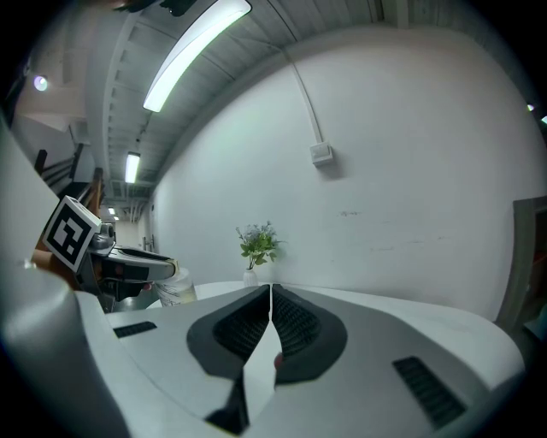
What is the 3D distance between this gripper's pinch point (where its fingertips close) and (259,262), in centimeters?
44.9

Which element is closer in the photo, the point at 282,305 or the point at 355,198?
the point at 282,305

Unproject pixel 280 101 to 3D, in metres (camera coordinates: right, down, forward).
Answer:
(0.045, -0.703, 0.605)

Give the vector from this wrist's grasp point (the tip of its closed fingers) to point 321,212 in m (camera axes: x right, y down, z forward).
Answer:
(0.206, -0.084, 0.404)

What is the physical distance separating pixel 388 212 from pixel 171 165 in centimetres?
258.0

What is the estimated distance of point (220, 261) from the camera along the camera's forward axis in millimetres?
879

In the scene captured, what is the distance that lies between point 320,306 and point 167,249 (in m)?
2.412

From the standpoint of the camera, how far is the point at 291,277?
0.580 metres

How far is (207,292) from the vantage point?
536mm

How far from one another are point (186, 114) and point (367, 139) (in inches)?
77.44

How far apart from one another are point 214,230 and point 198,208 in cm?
33.0

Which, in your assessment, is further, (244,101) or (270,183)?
(244,101)

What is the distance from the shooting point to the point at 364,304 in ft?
1.063

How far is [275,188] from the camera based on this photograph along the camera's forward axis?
0.629 m

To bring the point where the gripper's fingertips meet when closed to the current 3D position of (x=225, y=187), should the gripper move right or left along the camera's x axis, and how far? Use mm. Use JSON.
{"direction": "left", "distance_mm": 324}

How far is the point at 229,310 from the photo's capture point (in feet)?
0.223

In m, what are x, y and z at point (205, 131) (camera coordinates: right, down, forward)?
(-0.685, -0.901, 1.071)

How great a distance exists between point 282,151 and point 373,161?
16.35 inches

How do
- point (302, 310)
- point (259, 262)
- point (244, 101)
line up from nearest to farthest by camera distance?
point (302, 310)
point (259, 262)
point (244, 101)

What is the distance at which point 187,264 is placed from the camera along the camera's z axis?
1.243m

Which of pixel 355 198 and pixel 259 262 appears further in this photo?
pixel 259 262

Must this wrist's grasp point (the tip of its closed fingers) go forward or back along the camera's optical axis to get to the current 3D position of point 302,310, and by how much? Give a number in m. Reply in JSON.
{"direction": "back", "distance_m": 0.036}

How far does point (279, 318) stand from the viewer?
0.295 feet

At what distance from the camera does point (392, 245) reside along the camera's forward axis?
0.360m

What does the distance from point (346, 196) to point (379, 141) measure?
0.263m

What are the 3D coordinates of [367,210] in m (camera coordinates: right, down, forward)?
(0.349, -0.037, 0.413)

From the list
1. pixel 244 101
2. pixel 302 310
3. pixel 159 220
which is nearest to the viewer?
pixel 302 310
